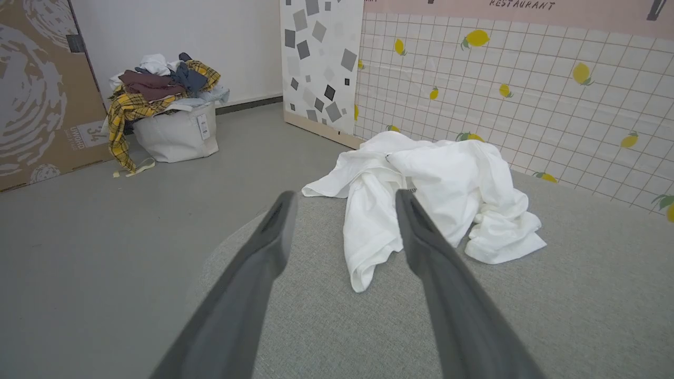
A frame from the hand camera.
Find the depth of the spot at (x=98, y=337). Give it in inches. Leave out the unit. 22.4
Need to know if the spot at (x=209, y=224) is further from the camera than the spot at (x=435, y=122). no
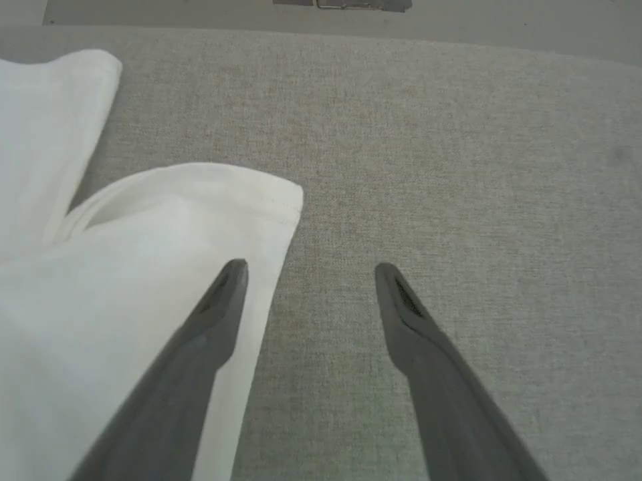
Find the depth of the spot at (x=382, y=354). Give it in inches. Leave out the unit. 5.2
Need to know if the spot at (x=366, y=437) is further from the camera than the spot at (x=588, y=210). no
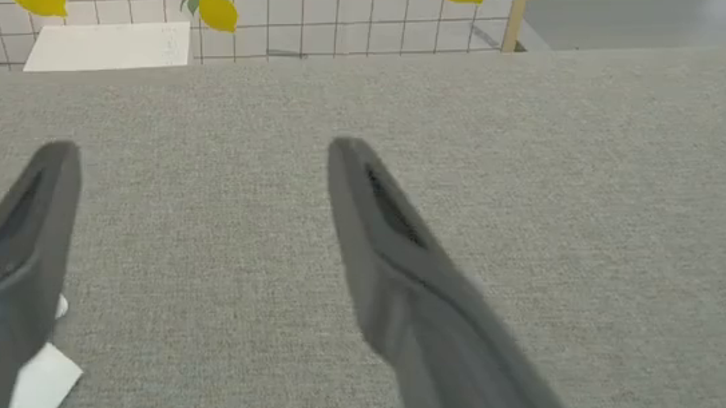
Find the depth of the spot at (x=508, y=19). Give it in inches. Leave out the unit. 39.2
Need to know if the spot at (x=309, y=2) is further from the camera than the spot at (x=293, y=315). yes
